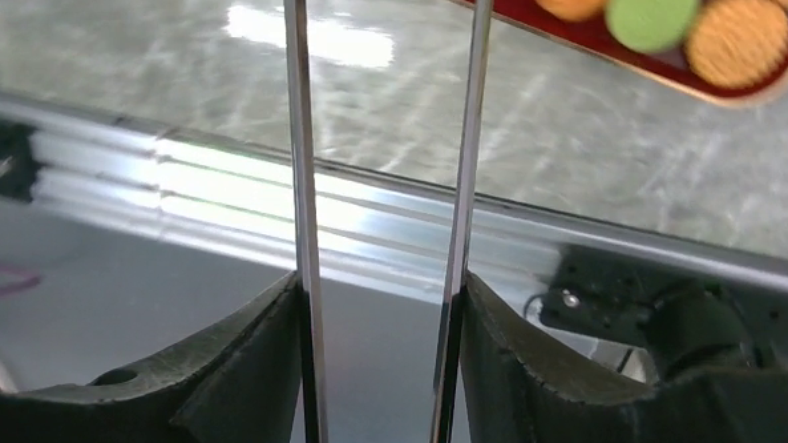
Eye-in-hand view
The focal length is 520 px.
Would a rule saying the gripper must be to the right of the brown dotted cookie at (x=738, y=44), in the camera's view, be satisfied? no
Which direction, left or right, do you sweep the green cookie at (x=654, y=0) to get it farther from the gripper, as the camera sees it? right
